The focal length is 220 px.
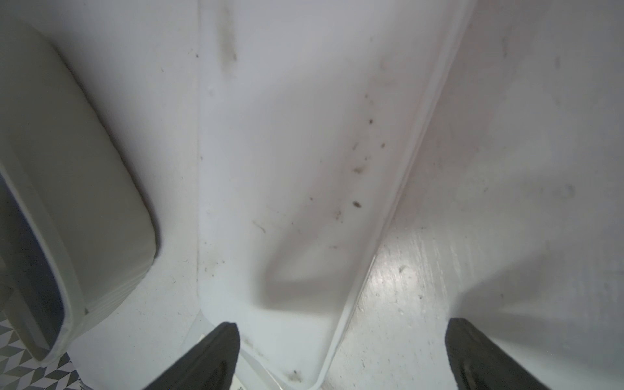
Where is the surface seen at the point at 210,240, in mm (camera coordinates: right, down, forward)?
(-60, 21, 118)

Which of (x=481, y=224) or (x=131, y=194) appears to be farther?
(x=131, y=194)

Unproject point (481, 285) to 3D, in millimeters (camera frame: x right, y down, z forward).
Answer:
(65, 32, 89)

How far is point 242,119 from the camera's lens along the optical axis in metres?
0.090

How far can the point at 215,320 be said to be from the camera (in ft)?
0.447

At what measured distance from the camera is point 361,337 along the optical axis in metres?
0.122

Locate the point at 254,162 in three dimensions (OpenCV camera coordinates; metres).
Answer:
(-0.028, -0.015, 0.093)

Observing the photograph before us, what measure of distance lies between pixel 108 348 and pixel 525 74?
1.817ft

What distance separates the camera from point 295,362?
120mm

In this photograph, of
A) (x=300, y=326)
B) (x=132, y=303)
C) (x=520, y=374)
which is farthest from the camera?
(x=132, y=303)

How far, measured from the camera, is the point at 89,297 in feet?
0.476

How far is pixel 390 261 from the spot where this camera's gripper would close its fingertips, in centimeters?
3.8

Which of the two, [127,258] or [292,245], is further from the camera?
[127,258]

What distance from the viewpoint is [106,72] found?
163 mm

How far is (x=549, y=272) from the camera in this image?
0.078 meters

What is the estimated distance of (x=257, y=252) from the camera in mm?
106

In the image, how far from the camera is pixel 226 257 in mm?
116

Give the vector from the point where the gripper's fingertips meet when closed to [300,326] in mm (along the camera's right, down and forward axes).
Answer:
(-15, 9, 16)

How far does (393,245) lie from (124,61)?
0.683 feet

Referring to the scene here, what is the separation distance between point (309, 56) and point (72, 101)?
197 millimetres

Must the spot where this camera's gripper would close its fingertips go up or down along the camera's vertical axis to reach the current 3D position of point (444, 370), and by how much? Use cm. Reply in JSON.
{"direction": "down", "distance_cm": 2.5}

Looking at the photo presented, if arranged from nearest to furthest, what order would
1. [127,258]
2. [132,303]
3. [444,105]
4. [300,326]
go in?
[444,105], [300,326], [127,258], [132,303]

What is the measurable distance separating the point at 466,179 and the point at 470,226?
17 millimetres

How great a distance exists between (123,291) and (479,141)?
0.269 m

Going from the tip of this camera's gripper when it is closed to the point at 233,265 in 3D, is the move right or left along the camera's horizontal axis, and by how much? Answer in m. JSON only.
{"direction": "left", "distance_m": 0.051}

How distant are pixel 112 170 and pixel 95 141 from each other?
0.021 metres

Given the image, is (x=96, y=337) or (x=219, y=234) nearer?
(x=219, y=234)
